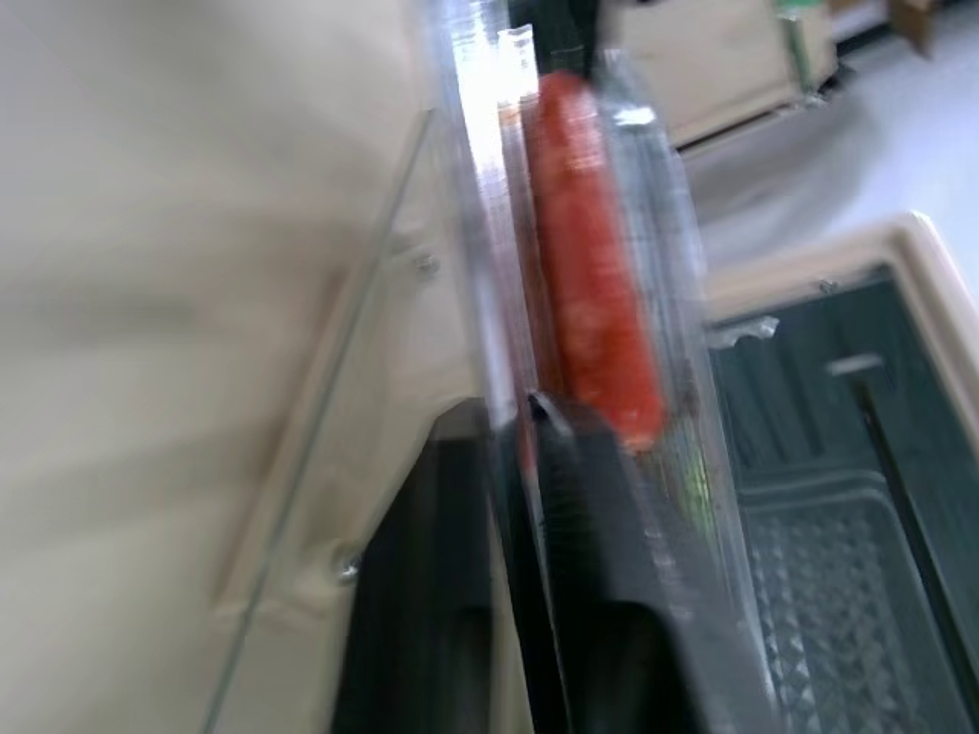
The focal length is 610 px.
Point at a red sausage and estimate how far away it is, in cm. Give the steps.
Pixel: (600, 335)
Edges: (544, 273), (626, 254)
Size in the image = √((626 - 544)² + (273 - 254)²) = 84 px
True size ≈ 1.6 cm
Distance from the camera = focal length · true size / size in the image = 610 · 1.6 / 84 = 11.6 cm
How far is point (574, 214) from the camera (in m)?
0.114
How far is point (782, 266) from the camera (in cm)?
29.3
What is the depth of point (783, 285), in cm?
29.2
